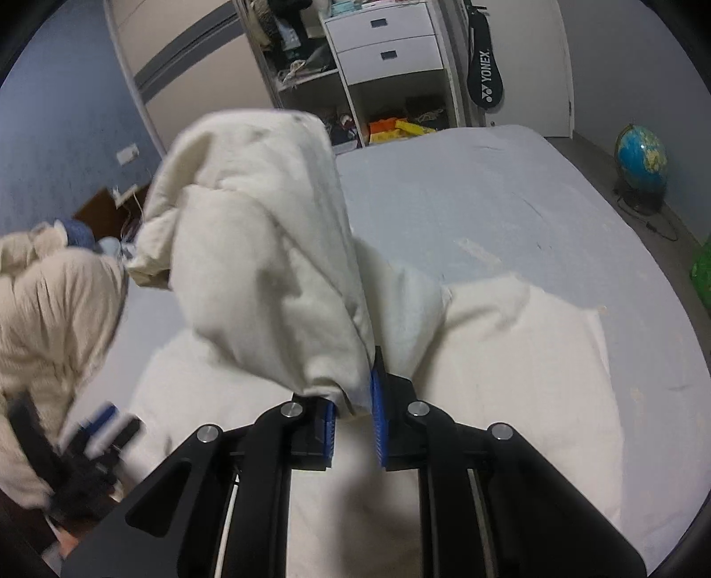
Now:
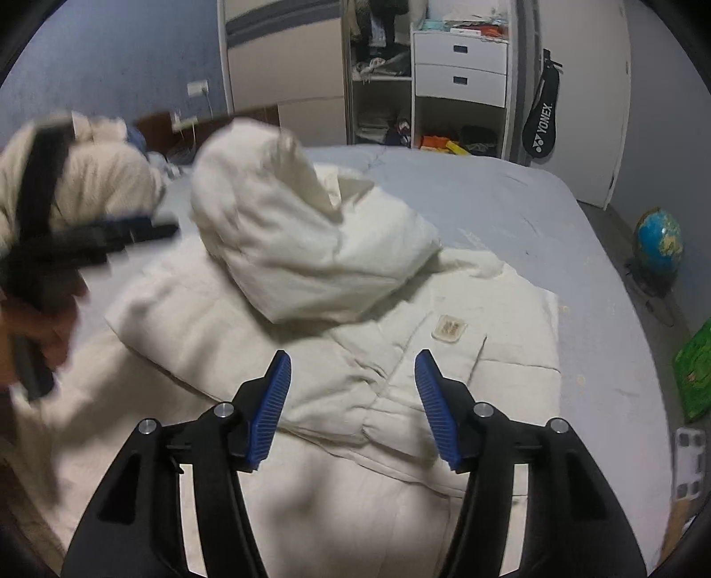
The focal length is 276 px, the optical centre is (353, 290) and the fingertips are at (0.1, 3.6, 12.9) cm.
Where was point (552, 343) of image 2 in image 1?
[608, 390]
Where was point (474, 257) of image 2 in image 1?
[492, 292]
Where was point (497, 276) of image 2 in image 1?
[525, 311]
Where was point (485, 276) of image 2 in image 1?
[512, 317]
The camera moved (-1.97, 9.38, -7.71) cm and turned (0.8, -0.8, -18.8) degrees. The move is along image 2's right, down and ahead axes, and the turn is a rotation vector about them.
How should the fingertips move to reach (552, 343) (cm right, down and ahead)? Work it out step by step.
Match in image 1: (608, 390)
Lens distortion: too large to triangulate
Depth ≈ 20.3 cm
Right of the camera ≈ 18.4 cm
Down from the camera ≈ 4.9 cm
Offset = (right, down, depth) - fingertips = (18.4, 4.9, 20.3) - (0.1, 3.6, 12.9) = (18.3, 1.3, 7.4) cm
Between the fingers? no
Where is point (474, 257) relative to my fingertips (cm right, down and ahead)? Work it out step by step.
Match in image 1: (492, 292)
Lens distortion: too large to triangulate
Depth ≈ 32.6 cm
Right of the camera ≈ 15.5 cm
Down from the camera ≈ -4.2 cm
Offset = (right, down, depth) - fingertips = (15.5, -4.2, 32.6) - (0.1, 3.6, 12.9) = (15.4, -7.8, 19.7) cm
Between the fingers? no
